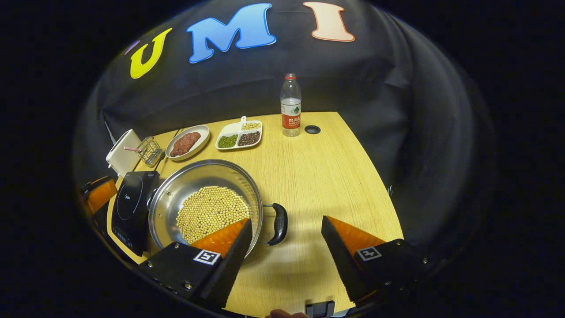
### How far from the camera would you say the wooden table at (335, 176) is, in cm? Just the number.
33.2

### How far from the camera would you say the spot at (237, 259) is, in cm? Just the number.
8.2

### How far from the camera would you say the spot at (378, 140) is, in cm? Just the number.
57.0

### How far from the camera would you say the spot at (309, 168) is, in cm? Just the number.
35.8

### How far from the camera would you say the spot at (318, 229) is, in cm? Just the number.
24.1

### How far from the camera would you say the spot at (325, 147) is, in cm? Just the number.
40.8

